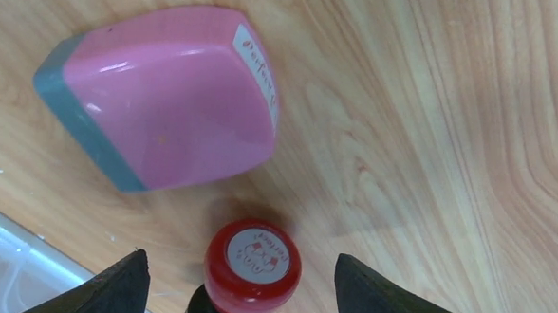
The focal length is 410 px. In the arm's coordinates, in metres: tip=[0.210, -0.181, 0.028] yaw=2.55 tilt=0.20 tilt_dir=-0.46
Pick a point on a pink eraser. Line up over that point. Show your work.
Pink eraser: at (156, 86)
Spot straight below the gripper: (242, 257)
Gap right in the picture ~ -0.019 m
Gap up in the picture ~ 0.074 m
Picture right, in the arm's axes = (cos(yaw), sin(yaw)) = (cos(2.55), sin(2.55)) = (-0.830, 0.558)
Picture up, in the arm's axes = (-sin(yaw), cos(yaw)) = (-0.558, -0.830)
Move = gap right * picture right + gap up * picture up = -0.019 * (-0.830, 0.558) + 0.074 * (-0.558, -0.830) = (-0.026, -0.072) m
New position = tip + move = (0.210, -0.181) + (-0.026, -0.072) = (0.184, -0.253) m
Distance to move = sqrt((-0.026)**2 + (-0.072)**2) = 0.077 m
Lined up to begin with (within 0.02 m)? 0.077 >= 0.02, so no
